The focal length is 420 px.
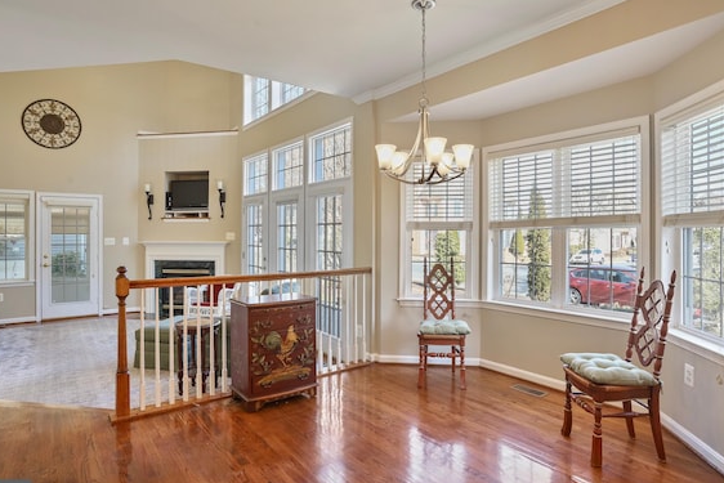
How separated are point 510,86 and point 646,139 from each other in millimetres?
1028

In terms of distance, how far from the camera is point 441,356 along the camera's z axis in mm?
3571

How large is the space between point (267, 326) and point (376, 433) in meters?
1.10

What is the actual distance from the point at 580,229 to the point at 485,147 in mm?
1156

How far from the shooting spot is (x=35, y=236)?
255 inches

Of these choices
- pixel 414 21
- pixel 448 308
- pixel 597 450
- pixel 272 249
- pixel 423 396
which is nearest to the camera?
pixel 597 450

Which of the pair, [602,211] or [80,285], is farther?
[80,285]

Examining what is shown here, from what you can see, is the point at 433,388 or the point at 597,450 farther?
the point at 433,388

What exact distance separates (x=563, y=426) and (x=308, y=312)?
77.1 inches

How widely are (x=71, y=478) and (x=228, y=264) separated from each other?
17.6 ft

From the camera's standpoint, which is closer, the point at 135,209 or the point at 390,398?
the point at 390,398

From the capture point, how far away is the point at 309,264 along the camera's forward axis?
18.0 ft

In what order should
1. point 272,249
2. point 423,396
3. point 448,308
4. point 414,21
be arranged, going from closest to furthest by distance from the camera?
point 414,21 → point 423,396 → point 448,308 → point 272,249

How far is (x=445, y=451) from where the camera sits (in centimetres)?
253

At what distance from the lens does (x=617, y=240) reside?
330 cm

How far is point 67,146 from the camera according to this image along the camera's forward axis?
6.73 meters

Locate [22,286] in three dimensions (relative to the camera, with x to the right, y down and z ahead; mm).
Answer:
(-5261, 698, 6421)

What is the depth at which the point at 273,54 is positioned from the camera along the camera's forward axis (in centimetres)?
335

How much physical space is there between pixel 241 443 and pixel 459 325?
1.96m

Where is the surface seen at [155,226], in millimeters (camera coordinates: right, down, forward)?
(-3682, -276, 7401)

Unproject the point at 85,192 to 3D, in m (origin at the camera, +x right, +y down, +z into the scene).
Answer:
(-4.59, -0.81, 6.87)

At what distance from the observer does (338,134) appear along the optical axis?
502cm

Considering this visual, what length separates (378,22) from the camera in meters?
2.88
